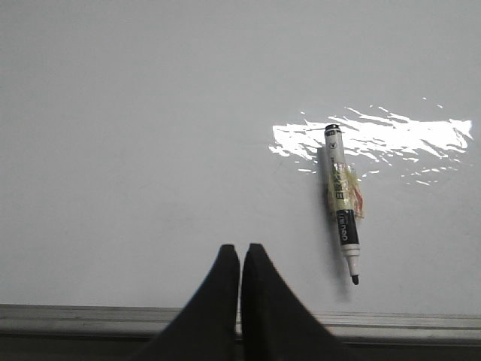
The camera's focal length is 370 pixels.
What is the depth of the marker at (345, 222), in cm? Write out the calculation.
Real span: about 13.5 cm
Edge pixels: (331, 124), (355, 283)
Apparent span = sqrt((355 - 331)^2 + (283 - 124)^2) = 161 px
Distance = focal length * real span / apparent span = 370 * 13.5 / 161 = 31.0 cm
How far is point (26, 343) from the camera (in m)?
0.283
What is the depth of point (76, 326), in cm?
27.8
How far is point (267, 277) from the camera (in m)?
0.091
